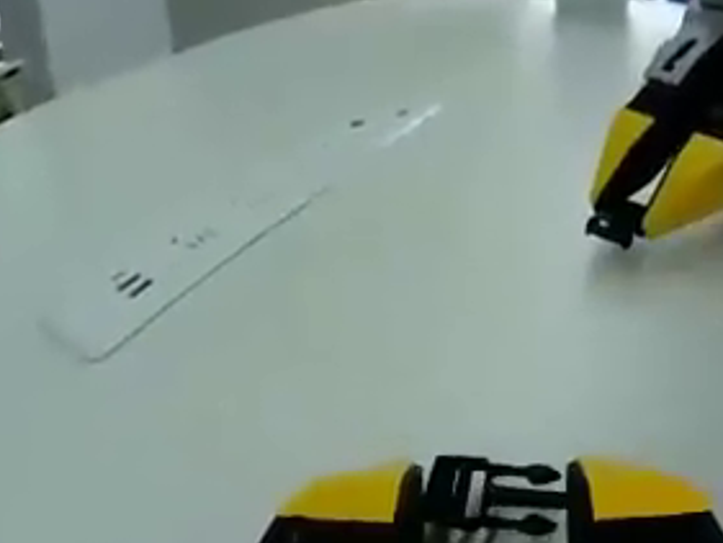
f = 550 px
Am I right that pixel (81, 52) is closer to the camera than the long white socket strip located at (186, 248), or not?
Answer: no
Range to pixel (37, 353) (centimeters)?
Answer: Around 20.8 cm.
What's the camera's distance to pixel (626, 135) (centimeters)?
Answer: 21.0 cm or so.
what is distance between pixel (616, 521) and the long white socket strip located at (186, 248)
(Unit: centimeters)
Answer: Looks like 23.3 cm.
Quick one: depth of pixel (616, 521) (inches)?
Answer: Looks like 3.0 in.
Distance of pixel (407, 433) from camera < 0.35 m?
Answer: yes
